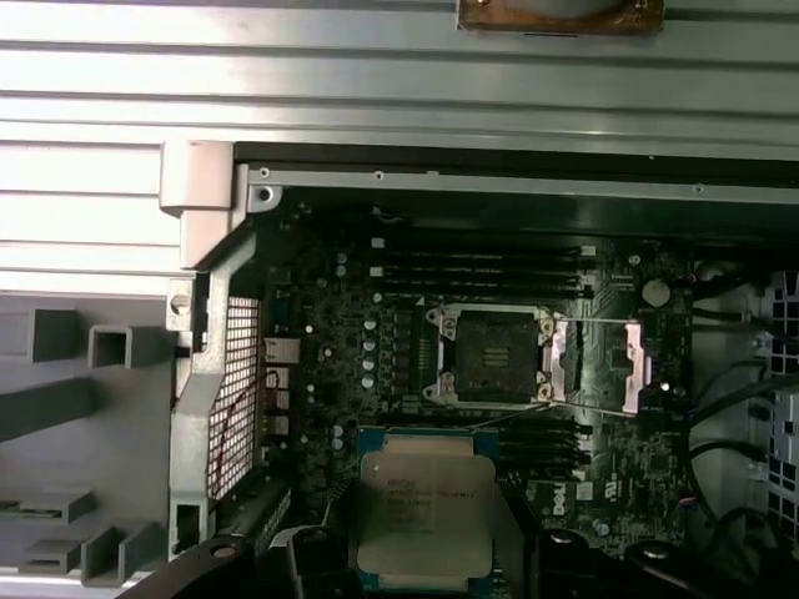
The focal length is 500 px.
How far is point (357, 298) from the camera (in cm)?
36.1
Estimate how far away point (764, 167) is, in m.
0.21
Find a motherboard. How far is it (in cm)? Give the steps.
Position in the image: (547, 342)
Edges: (266, 371), (685, 400)
Apparent span = √((685 − 266)² + (400 − 371)²) = 420 px
True span ≈ 30.0 cm
Distance from the camera = focal length × true span / apparent span = 500 × 30.0 / 420 = 35.7 cm
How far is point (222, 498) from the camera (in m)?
0.26
